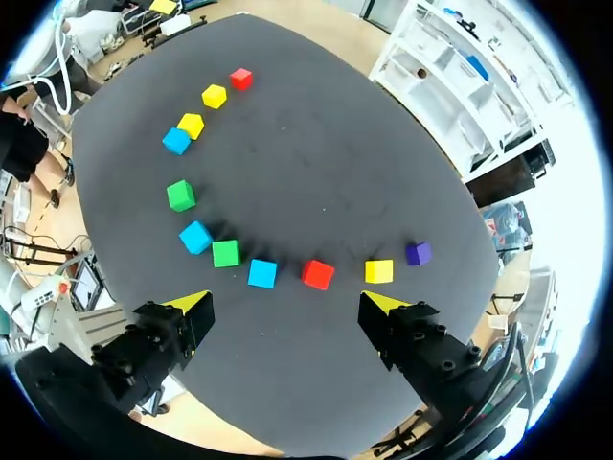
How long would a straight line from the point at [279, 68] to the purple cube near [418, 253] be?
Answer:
443mm
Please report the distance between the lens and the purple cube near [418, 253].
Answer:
264mm
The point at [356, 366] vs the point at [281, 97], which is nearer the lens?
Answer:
the point at [356, 366]
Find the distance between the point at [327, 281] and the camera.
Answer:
239mm
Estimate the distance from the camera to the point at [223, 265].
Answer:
229mm
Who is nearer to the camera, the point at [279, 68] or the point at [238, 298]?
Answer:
the point at [238, 298]
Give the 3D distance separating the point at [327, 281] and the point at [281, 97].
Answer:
321mm
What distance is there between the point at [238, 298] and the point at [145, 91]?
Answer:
481mm
